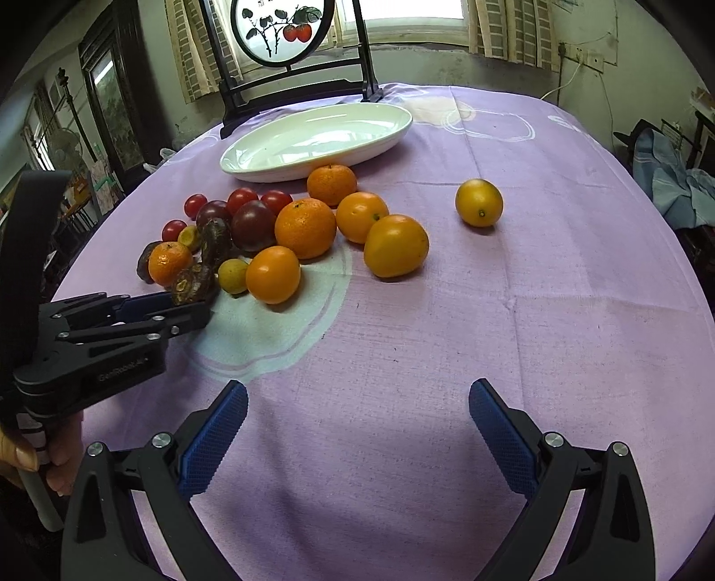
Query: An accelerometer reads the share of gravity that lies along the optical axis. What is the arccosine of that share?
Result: 40 deg.
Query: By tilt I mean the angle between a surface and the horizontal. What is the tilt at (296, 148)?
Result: 1 deg.
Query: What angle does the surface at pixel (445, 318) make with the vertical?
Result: 90 deg.
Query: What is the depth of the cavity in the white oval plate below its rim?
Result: 1.2 inches.
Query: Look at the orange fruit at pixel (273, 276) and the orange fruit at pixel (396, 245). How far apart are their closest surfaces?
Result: 1.6 inches.
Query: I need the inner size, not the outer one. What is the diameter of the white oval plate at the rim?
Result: 9.1 inches.
